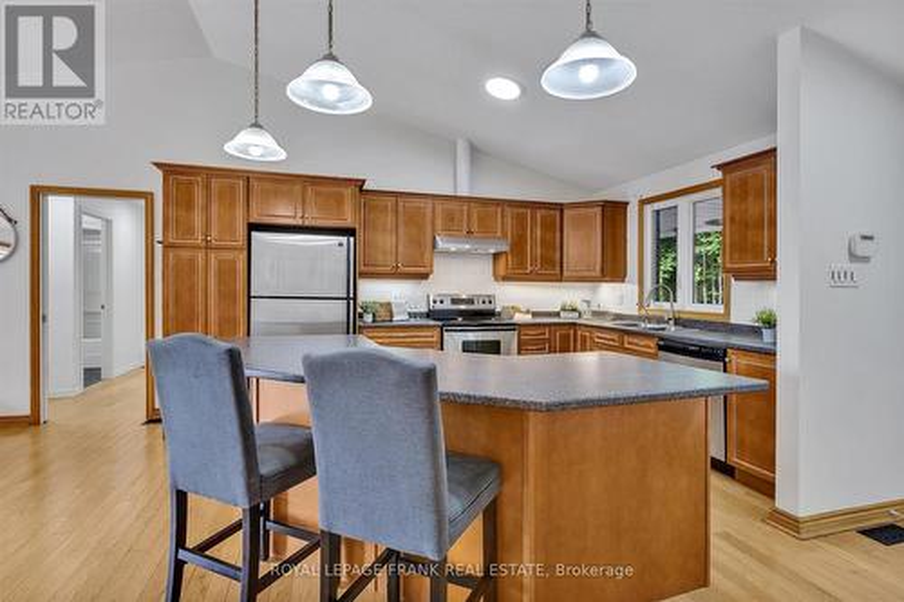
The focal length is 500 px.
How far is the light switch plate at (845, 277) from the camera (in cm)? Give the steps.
Edges: (828, 276), (858, 276)
Real size: about 16.2 cm
Size in the image = 858 - 828 = 30 px
Distance from the camera = focal length * real size / size in the image = 500 * 16.2 / 30 = 270.0 cm
